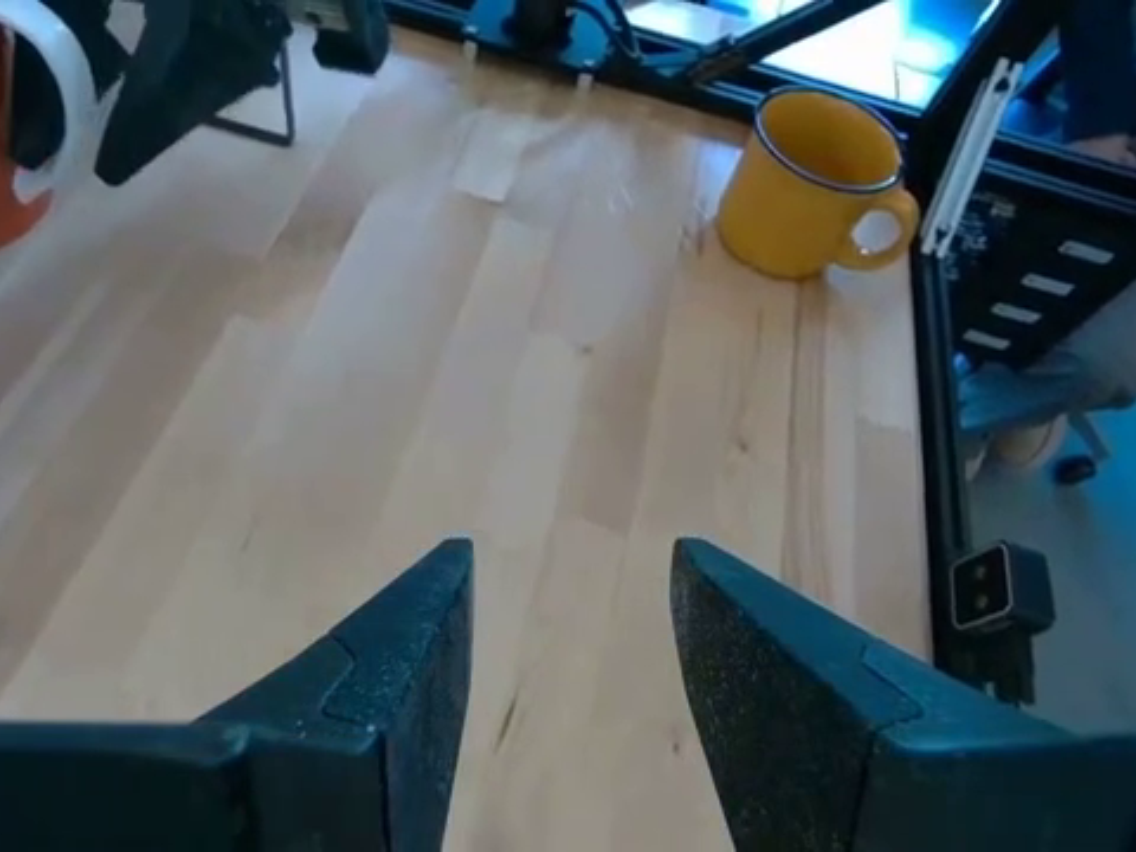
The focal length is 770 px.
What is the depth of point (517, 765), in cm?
38.4
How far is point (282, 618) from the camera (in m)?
0.407
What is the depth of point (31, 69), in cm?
27.8
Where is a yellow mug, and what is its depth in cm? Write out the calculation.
Pixel: (853, 162)
Endpoints: (742, 159), (915, 231)
Apparent size = sqrt((915 - 742)**2 + (231 - 159)**2) = 187 px
Actual size ~ 13.4 cm
Depth = focal length * actual size / apparent size = 770 * 13.4 / 187 = 55.2 cm
